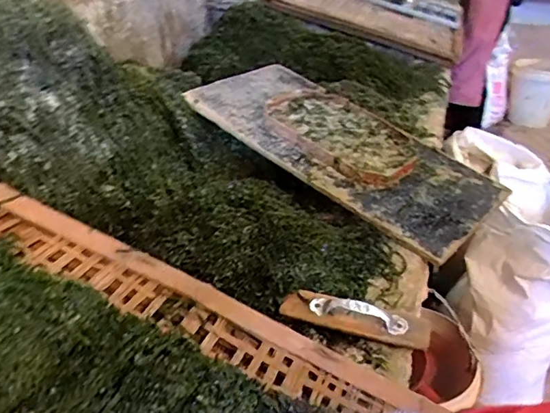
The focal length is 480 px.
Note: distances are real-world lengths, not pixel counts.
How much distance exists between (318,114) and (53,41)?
1.947ft

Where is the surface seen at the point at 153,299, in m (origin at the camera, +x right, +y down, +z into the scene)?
(-0.149, 0.114, 0.600)

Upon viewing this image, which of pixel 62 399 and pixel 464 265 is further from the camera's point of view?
pixel 464 265

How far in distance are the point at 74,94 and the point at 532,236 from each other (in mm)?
1038

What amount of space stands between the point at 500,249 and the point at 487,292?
0.407ft

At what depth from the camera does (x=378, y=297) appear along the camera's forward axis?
79.2 centimetres

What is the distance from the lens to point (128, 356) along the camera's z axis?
19.72 inches

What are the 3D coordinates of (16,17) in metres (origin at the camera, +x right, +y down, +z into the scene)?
(-0.441, -0.324, 0.853)

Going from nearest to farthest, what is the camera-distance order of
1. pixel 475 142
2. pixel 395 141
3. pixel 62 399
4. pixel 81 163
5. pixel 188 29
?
pixel 62 399
pixel 81 163
pixel 395 141
pixel 475 142
pixel 188 29

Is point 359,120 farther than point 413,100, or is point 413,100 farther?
point 413,100

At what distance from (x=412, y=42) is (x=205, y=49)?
2.949 feet

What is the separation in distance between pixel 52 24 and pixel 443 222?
0.823 metres

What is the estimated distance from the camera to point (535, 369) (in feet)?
4.186

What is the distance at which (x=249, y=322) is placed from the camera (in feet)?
1.985

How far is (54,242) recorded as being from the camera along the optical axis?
0.631m

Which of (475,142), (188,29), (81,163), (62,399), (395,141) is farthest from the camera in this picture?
(188,29)

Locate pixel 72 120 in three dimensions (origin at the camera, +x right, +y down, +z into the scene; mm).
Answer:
(-366, -155, 894)

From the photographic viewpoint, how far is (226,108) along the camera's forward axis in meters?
1.183

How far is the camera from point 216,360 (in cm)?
52.5

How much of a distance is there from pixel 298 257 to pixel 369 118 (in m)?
0.591

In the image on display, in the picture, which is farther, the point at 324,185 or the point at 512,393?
the point at 512,393

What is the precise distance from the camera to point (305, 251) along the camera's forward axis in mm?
781

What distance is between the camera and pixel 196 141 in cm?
115.3
